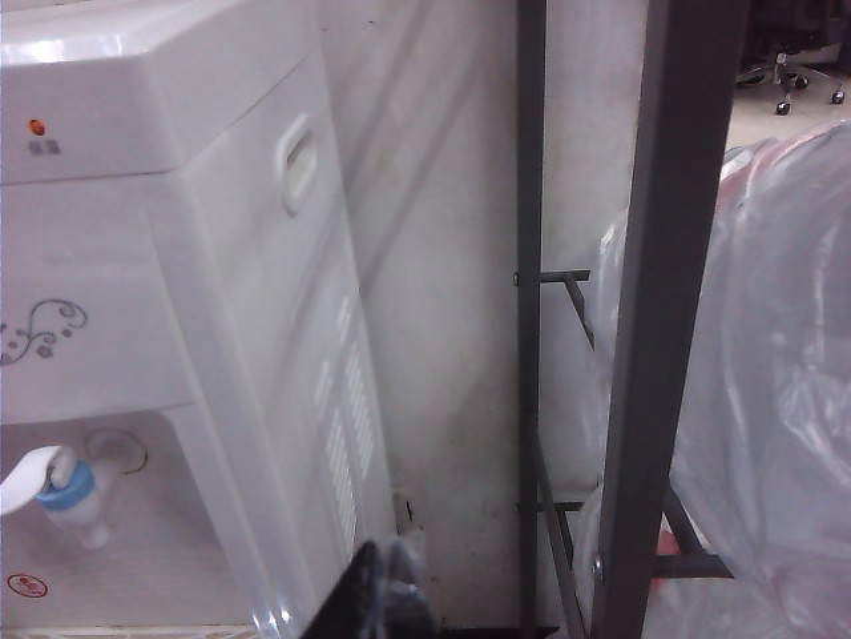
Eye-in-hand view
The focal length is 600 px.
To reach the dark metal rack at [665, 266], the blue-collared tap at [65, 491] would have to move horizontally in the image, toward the right.
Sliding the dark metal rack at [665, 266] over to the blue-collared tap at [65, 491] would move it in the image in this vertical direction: down.
